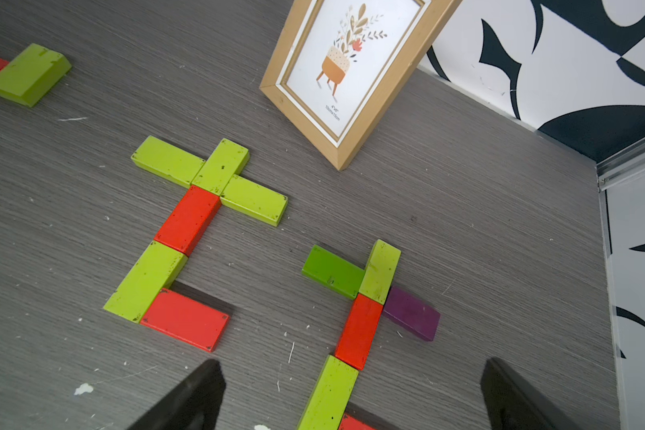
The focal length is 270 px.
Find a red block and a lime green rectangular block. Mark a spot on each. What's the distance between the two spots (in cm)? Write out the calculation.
Red block: pixel (185, 319), depth ~ 22.4 cm
Lime green rectangular block: pixel (322, 415), depth ~ 22.4 cm
Difference across the image ~ 13.5 cm
Depth difference = 22.4 - 22.4 = 0.0 cm
Distance = sqrt(difference across the image**2 + depth difference**2) = sqrt(13.5**2 + 0.0**2) = 13.5 cm
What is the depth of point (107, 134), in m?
0.28
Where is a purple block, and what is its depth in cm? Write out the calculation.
Position in the image: (405, 309)
Edge pixels: (386, 298), (437, 328)
Apparent size = sqrt((437 - 386)**2 + (328 - 298)**2) = 59 px
Physical size ~ 5.9 cm
Distance from the camera = focal length * physical size / apparent size = 270 * 5.9 / 59 = 27.0 cm
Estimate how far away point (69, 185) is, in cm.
25.8
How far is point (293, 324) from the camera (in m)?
0.26
